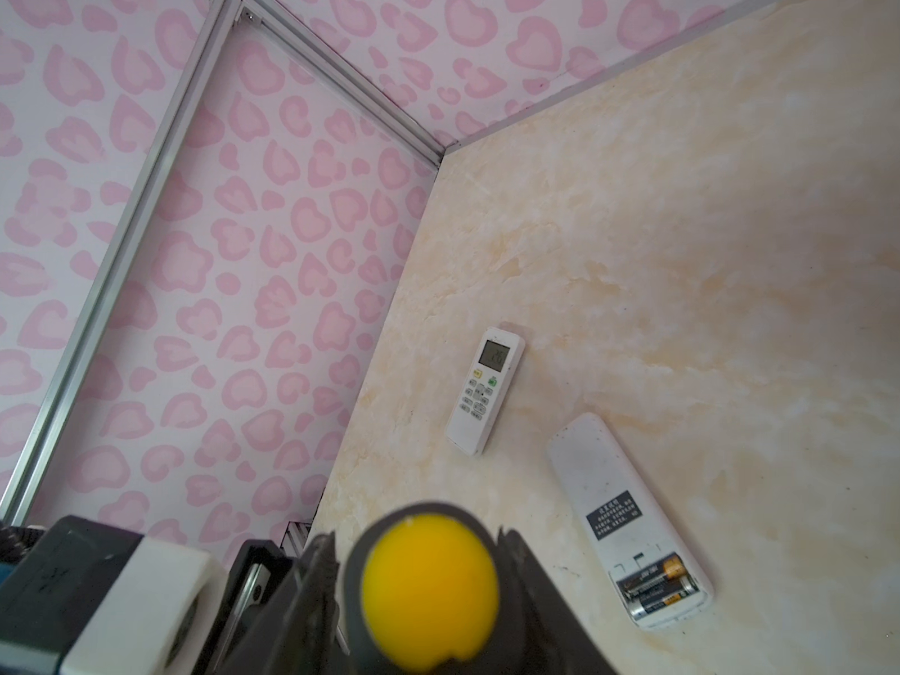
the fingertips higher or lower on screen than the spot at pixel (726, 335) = Lower.
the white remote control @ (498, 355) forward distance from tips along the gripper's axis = 11.7 inches.
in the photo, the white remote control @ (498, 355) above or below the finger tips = Above.
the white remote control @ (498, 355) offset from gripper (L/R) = 3.9 inches to the right.
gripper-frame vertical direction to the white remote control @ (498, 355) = Down.
